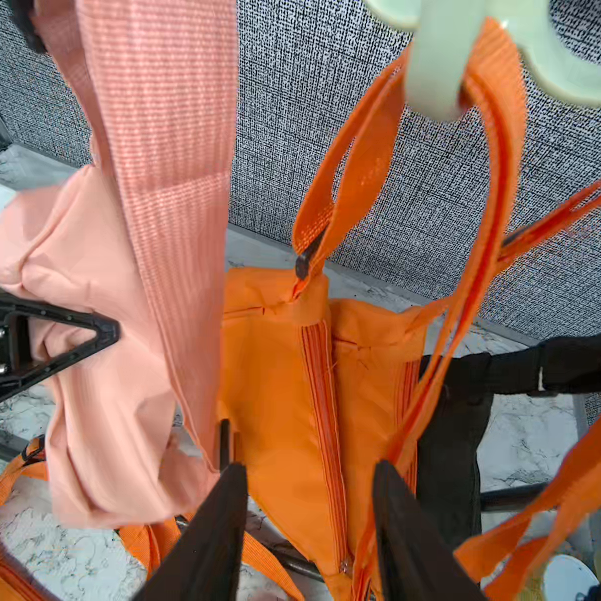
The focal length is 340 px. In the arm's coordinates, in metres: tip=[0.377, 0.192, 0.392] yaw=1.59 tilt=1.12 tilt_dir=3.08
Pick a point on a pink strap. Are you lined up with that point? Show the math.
Pink strap: pixel (166, 182)
Going straight down, the gripper lands at: (259, 546)
Offset right in the image ~ -0.052 m
Offset up in the image ~ 0.066 m
Image right, in the arm's axes = (cos(yaw), sin(yaw)) = (cos(1.59), sin(1.59)) = (-0.019, 1.000)
Image up, in the arm's axes = (-sin(yaw), cos(yaw)) = (-1.000, -0.019)
Move = offset right * image right + offset up * image up = -0.052 * (-0.019, 1.000) + 0.066 * (-1.000, -0.019) = (-0.065, -0.053) m
Target = tip + move = (0.377, 0.192) + (-0.065, -0.053) = (0.312, 0.139) m
Length of the move = sqrt((-0.065)**2 + (-0.053)**2) = 0.084 m
Lined up (within 0.02 m)? 0.084 >= 0.02, so no
